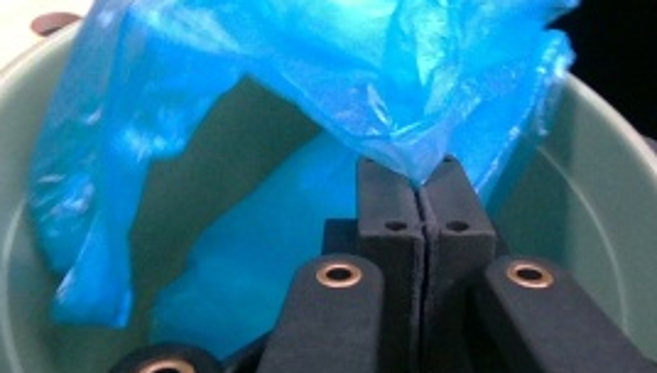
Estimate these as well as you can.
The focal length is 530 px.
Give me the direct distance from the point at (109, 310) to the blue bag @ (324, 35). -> 3.5 in
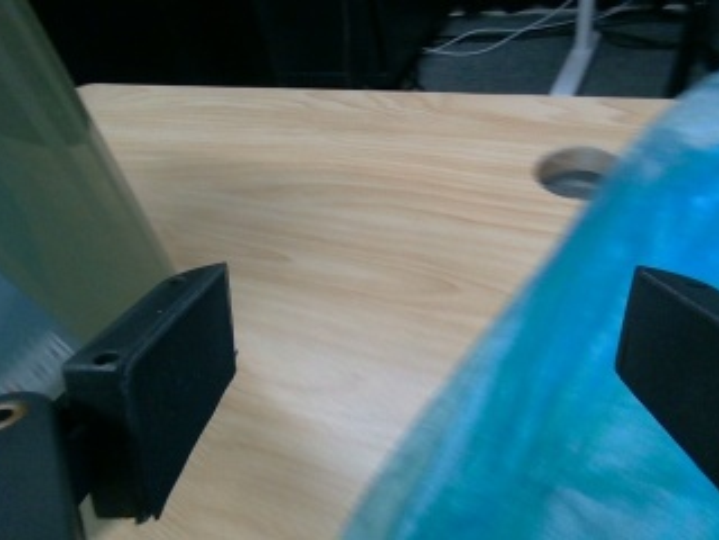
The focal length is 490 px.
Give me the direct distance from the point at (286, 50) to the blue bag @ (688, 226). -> 57.5 in
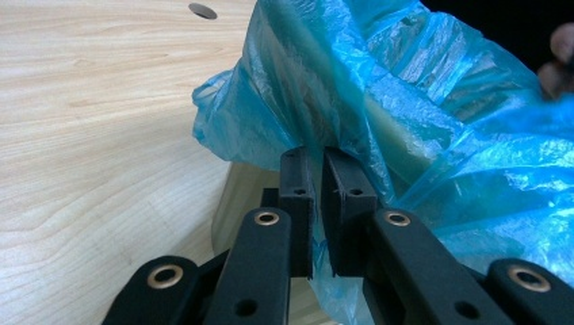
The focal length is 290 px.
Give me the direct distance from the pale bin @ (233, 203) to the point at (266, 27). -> 5.1 in
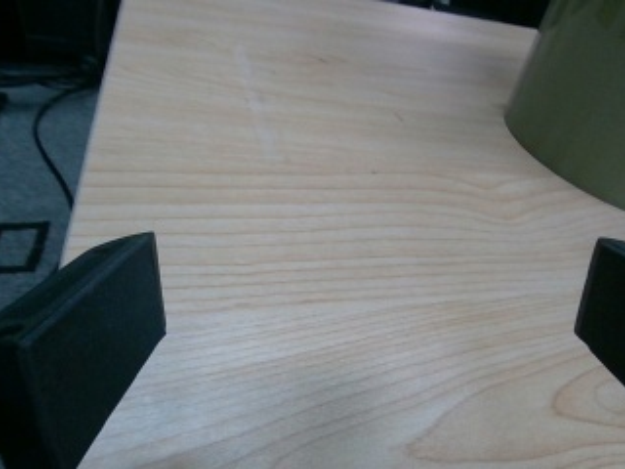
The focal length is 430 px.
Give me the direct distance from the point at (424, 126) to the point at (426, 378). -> 7.2 in
